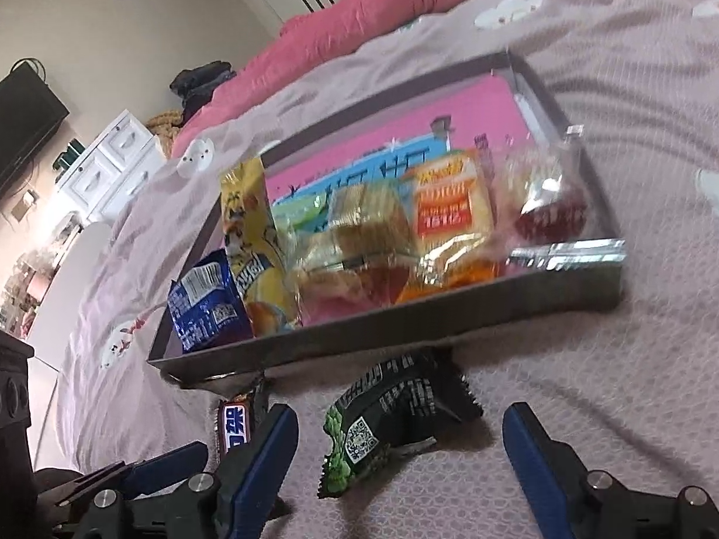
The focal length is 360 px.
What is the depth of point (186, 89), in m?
1.57
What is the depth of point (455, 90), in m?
0.25
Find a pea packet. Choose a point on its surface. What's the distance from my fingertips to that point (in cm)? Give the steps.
Where the fingertips would meet: at (405, 413), depth: about 12.9 cm
Pea packet: at (389, 420), depth: about 12.4 cm
Ahead = object depth - fingertip depth = 12.4 - 12.9 = -0.5 cm
Right of the fingertips: about -0.6 cm
Down from the fingertips: about 0.1 cm
Total distance = sqrt(ahead^2 + right^2 + down^2) = sqrt((-0.5)^2 + (-0.6)^2 + 0.1^2) = 0.8 cm
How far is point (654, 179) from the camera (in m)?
0.14
